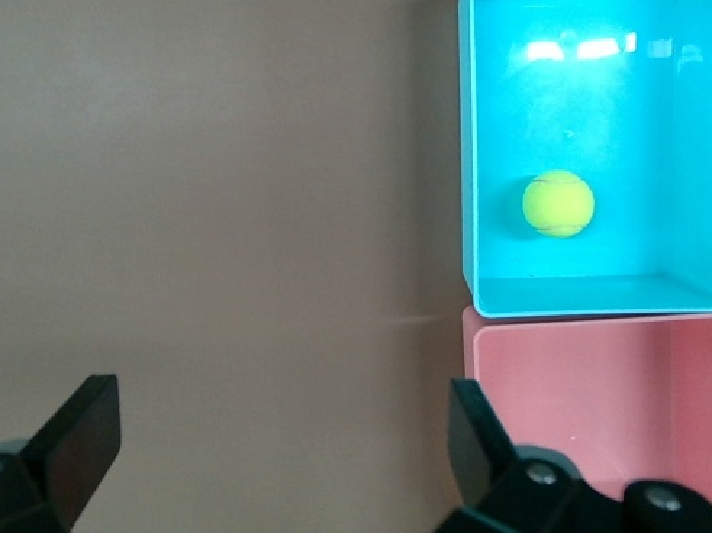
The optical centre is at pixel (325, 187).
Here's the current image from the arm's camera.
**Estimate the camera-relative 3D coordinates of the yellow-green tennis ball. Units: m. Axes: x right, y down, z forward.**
(0.220, 0.015, 0.528)

